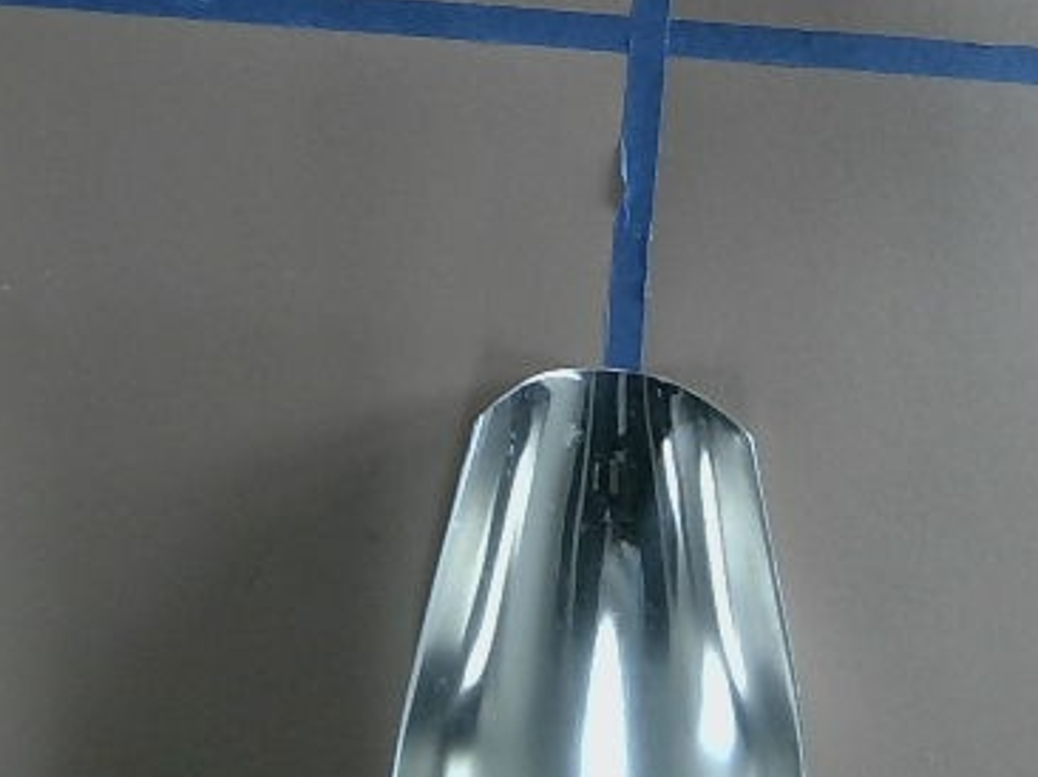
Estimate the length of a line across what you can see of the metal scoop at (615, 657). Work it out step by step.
Real size ≈ 9.0 cm
Edge pixels: (418, 657), (787, 657)
Apparent size = 787 - 418 = 369 px
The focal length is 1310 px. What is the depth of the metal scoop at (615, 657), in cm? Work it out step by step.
Depth = focal length * real size / apparent size = 1310 * 9.0 / 369 = 32.0 cm
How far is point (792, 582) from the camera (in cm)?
34.7
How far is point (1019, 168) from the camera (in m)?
0.349
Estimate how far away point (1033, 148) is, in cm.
34.9
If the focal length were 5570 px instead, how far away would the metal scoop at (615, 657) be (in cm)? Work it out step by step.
Depth = focal length * real size / apparent size = 5570 * 9.0 / 369 = 135.9 cm
